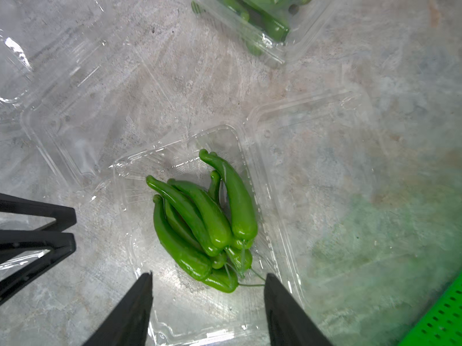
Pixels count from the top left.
I'd like to know the vertical offset, gripper frame, from my fingers' line to the green perforated basket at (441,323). Report lengths in millimetres. Reply in plain English. -> In the wrist camera image, the vertical offset of the green perforated basket from the gripper's pointing line is 101 mm down.
The gripper must shift which way to line up with the pepper at (191,260), left or right? Reply in plain English. -> To center on the pepper at (191,260), the arm must translate left.
how much further forward from fingertips to the green perforated basket
Report lengths in millimetres. Reply in plain English. -> Looking down the gripper's axis, the fingertips are behind the green perforated basket by 38 mm.
How far past the fingertips, in the pointing direction, is the pepper at (191,260)? Report lengths in millimetres. Reply in plain English. -> Projected onto the approach axis, the distance from the fingertips to the pepper at (191,260) comes to 70 mm.
